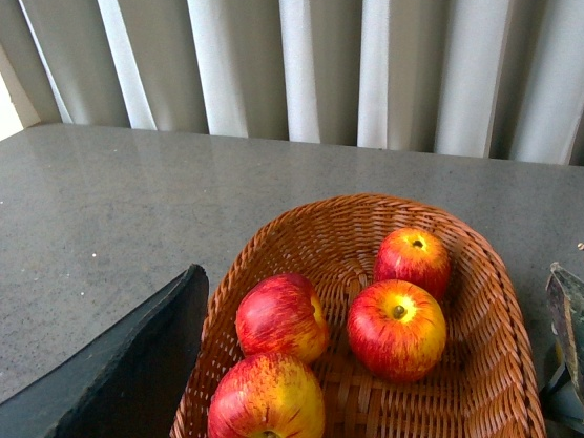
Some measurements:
Prompt: Am I to the right of the apple basket at (479, 393), meaning I should slide left? Yes or no?
Response: No.

Prompt: Is the apple basket at (479, 393) beyond where the jaws end up after a 67 mm advance along their pointing direction? Yes or no?
Response: Yes.

Prompt: In the wrist-mounted camera's picture, how far above or below the tool's aim does the apple basket at (479, 393) appear in mm? Use signs: + is up.
Response: -211

